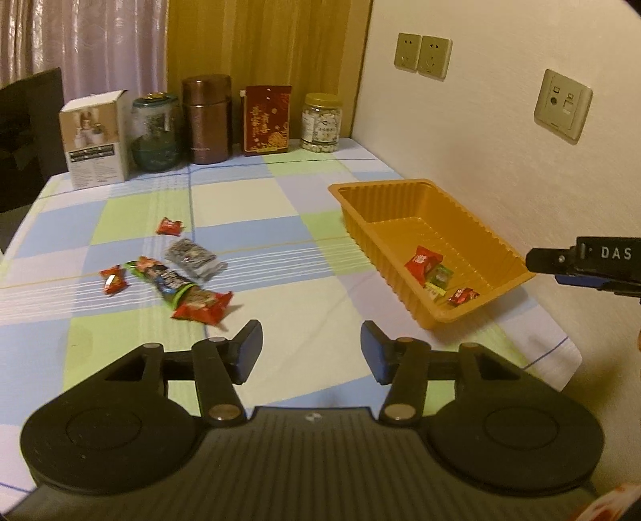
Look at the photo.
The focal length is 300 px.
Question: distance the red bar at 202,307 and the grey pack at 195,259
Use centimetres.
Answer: 8.8

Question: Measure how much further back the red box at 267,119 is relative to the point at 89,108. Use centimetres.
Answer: 21.1

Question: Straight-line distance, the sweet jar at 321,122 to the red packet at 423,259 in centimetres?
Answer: 44.6

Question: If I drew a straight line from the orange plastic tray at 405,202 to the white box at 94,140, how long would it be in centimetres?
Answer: 61.4

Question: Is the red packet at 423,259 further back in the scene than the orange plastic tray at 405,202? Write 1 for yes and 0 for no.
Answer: 0

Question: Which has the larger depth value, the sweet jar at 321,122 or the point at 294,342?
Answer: sweet jar at 321,122

